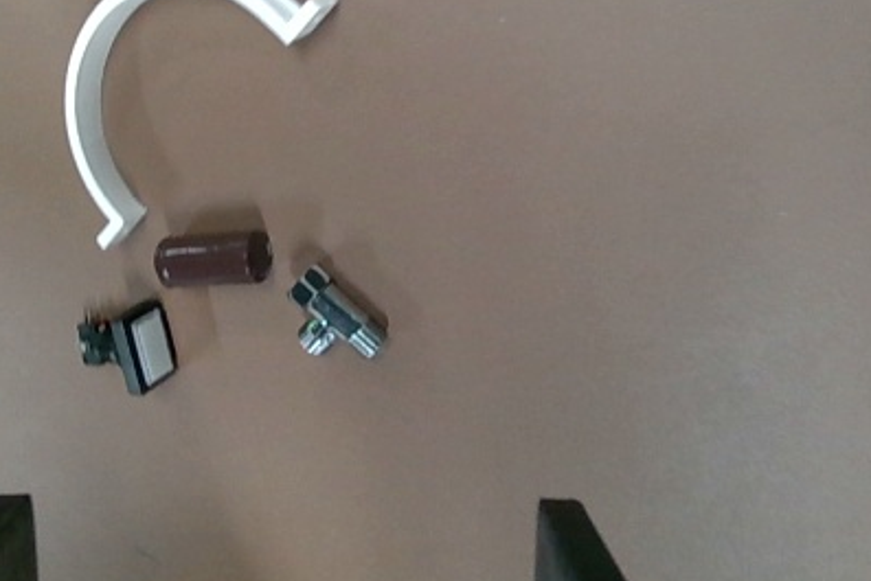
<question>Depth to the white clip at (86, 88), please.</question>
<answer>About 48.0 centimetres</answer>
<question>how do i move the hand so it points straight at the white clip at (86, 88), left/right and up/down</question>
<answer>13.2 centimetres to the left, 11.1 centimetres up</answer>
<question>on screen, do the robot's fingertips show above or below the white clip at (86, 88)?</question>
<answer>Below</answer>
